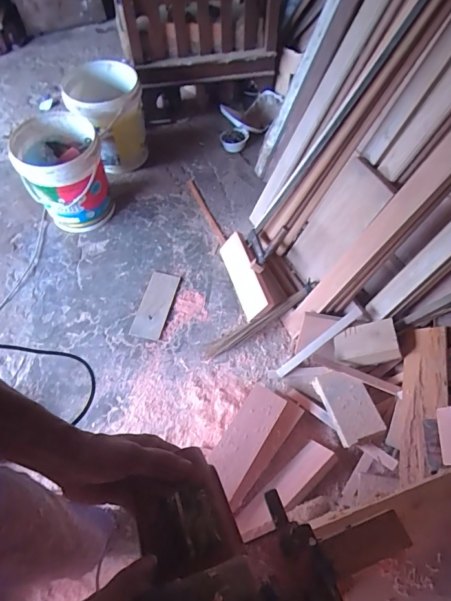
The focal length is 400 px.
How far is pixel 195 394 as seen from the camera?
4.336 ft

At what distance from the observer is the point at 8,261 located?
1.596 metres

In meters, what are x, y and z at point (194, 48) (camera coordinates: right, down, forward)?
(-0.136, -1.104, 1.737)

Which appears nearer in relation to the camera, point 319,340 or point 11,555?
point 11,555

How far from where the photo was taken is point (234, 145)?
1.893 metres

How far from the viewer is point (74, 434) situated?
1.339ft

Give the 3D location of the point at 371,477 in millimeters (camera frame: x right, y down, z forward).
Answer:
(401, 483, 1077)

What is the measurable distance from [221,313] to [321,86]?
2.957 feet

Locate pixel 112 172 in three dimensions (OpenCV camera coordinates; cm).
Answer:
(-49.9, -56.7, 176.7)

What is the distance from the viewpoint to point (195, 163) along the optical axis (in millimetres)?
1859

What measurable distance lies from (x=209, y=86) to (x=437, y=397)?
167.2 centimetres

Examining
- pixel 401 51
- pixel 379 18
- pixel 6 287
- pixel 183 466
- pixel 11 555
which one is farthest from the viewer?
pixel 6 287

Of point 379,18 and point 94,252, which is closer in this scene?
point 379,18

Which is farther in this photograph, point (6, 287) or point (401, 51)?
point (6, 287)

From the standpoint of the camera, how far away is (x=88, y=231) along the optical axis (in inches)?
65.38

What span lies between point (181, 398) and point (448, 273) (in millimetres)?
925

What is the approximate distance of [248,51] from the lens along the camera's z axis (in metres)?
1.725

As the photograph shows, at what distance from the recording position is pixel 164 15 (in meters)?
1.629

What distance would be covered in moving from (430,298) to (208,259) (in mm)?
817

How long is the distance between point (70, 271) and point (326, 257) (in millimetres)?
981

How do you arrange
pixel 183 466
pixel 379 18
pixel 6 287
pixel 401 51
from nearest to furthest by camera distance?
pixel 183 466
pixel 401 51
pixel 379 18
pixel 6 287

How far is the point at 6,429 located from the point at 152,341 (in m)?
1.039

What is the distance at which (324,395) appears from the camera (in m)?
1.169
